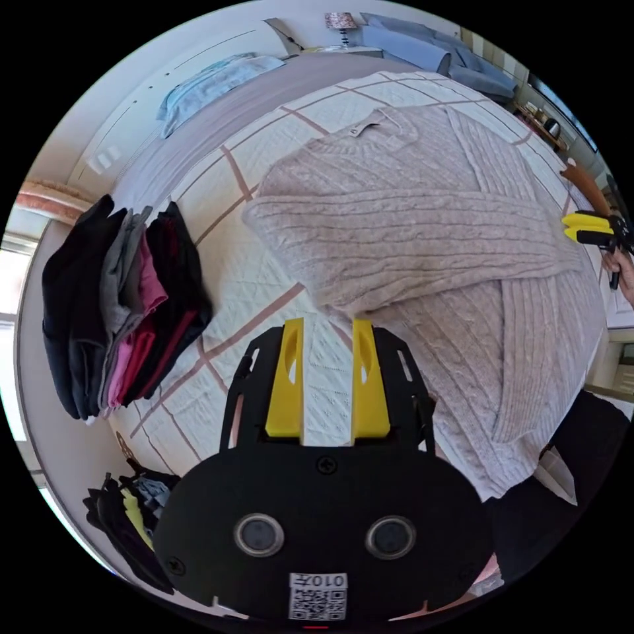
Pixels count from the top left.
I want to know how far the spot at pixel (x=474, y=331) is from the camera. It's about 0.151 metres away.
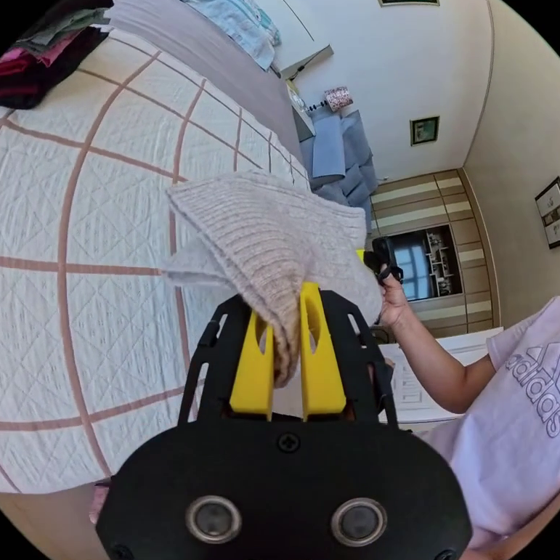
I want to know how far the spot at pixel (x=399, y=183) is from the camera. It's about 3.055 metres away.
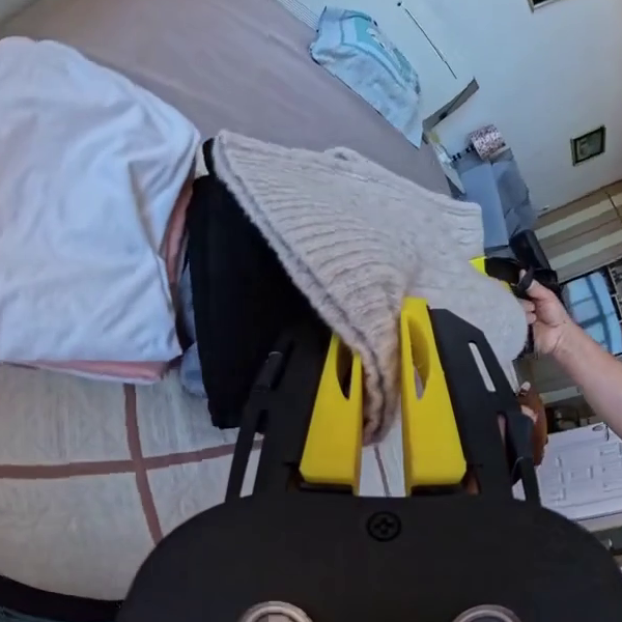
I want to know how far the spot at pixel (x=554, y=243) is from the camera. It's about 2.855 metres away.
